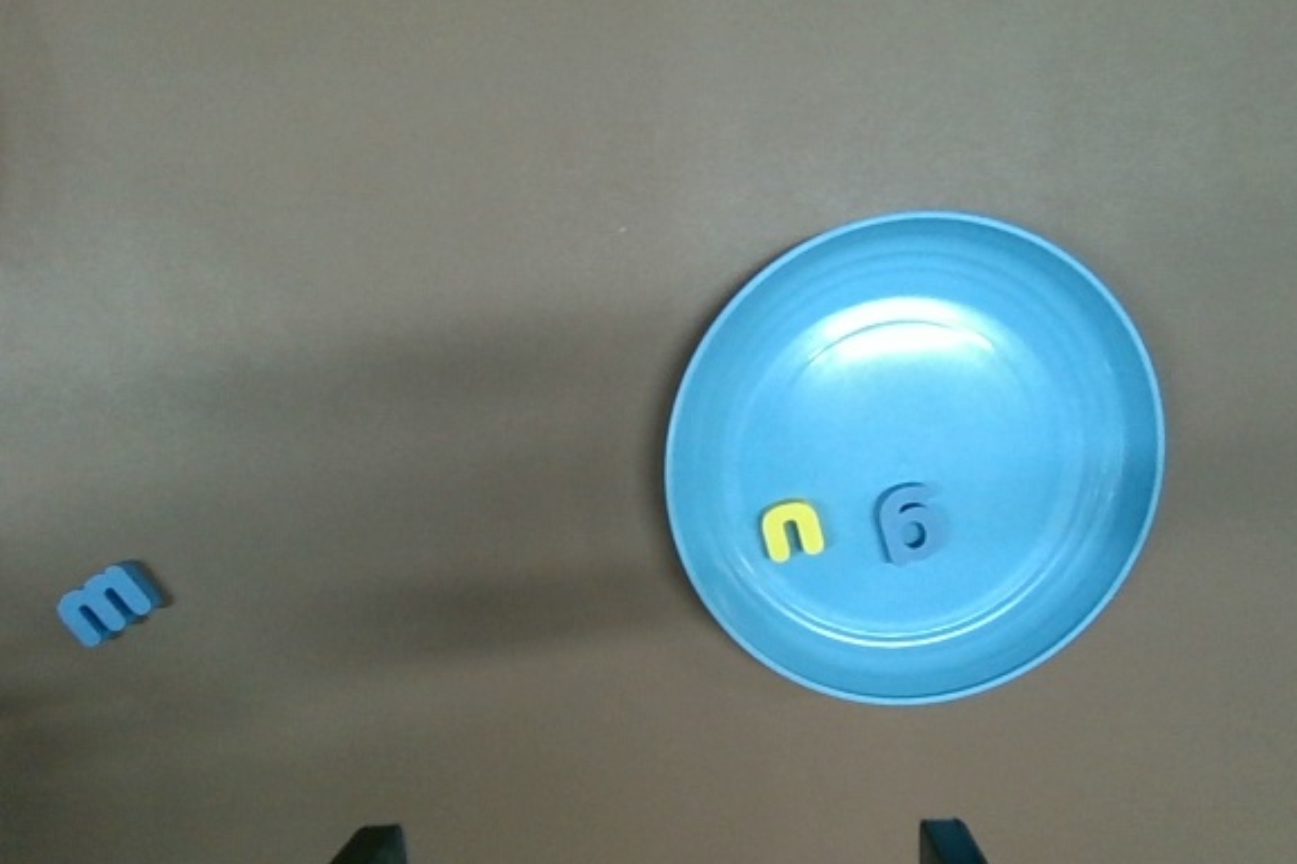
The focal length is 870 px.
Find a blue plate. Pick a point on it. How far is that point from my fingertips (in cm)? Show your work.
Where the fingertips would meet: at (665, 833), depth ≈ 16.4 cm
Blue plate: at (988, 378), depth ≈ 35.2 cm
Ahead = object depth − fingertip depth = 35.2 − 16.4 = 18.8 cm
Right of the fingertips ≈ 11.9 cm
Down from the fingertips ≈ -11.6 cm
Straight-line distance = √(ahead² + right² + down²) = √(18.8² + 11.9² + (-11.6)²) = 25.1 cm
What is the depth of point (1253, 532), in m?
0.377
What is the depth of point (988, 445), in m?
0.359
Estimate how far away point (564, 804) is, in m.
0.401
